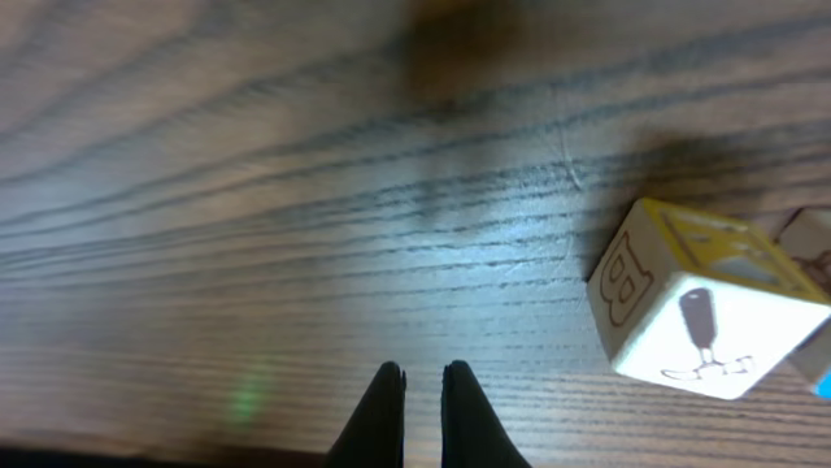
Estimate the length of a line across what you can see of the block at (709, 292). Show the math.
Real span ~ 4.0 cm
Opposite edges: (686, 389), (728, 219)
Span in the image = sqrt((728 - 686)**2 + (389 - 219)**2) = 175 px
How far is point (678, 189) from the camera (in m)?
0.098
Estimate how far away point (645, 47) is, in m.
0.083
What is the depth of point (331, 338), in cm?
14.3
